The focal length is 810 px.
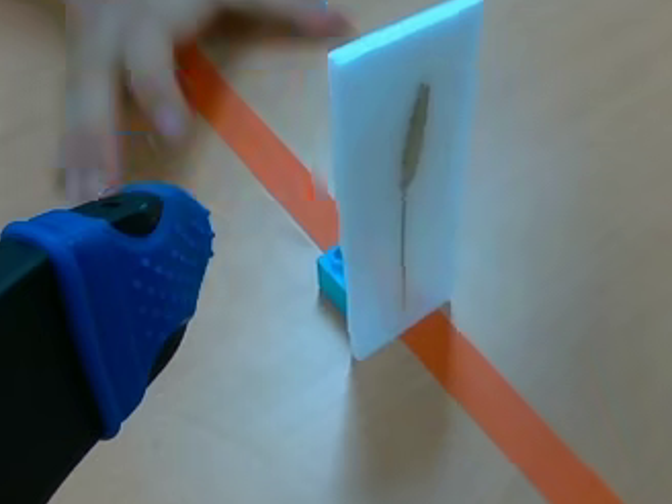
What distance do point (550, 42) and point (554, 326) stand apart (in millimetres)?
169

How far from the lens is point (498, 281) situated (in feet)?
1.071

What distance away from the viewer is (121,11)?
0.370m

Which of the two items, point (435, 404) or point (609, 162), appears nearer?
point (435, 404)

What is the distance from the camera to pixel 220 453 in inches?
11.60

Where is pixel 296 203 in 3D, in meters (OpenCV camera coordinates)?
(-0.016, -0.021, 0.352)

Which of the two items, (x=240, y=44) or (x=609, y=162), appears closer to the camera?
(x=609, y=162)

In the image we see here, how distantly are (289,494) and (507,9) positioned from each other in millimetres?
272

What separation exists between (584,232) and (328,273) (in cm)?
11.3

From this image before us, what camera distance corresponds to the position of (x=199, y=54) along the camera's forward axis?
0.404 meters

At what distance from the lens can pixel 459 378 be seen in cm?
30.4

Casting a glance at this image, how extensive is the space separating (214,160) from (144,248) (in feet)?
0.894

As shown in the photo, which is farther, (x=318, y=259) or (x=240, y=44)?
(x=240, y=44)

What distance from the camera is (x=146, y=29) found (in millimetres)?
367

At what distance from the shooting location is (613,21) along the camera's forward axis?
1.353ft

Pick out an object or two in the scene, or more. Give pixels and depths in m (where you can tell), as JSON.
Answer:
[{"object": "white card", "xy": [402, 171], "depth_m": 0.240}, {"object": "small blue brick", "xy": [332, 275]}]

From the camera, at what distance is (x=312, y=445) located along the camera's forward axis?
0.294m

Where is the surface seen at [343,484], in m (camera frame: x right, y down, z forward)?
(0.003, 0.079, 0.286)
